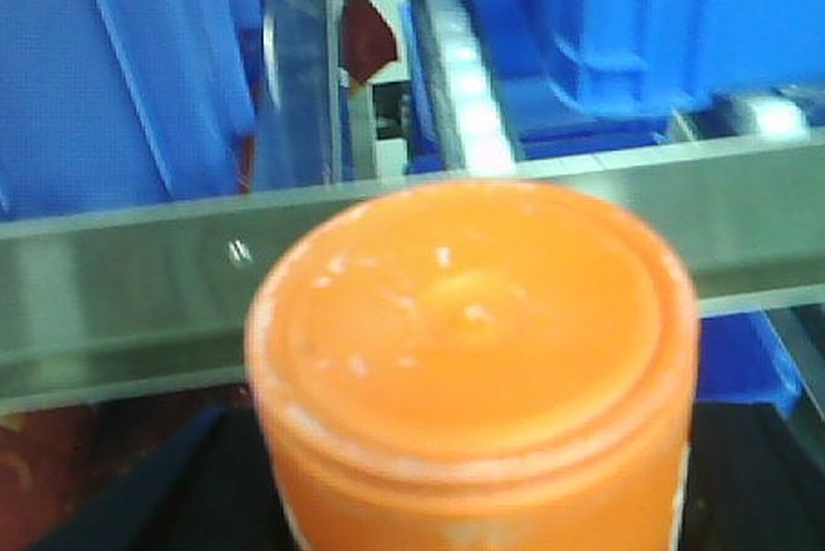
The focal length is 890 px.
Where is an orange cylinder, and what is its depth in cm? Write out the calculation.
Pixel: (469, 357)
Endpoints: (262, 430), (689, 430)
Span in the image = 689 - 262 = 427 px
True span ≈ 4.1 cm
Distance from the camera = focal length × true span / span in the image = 890 × 4.1 / 427 = 8.5 cm
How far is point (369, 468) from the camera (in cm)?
7.8
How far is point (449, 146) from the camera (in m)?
0.439
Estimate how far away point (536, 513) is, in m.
0.078
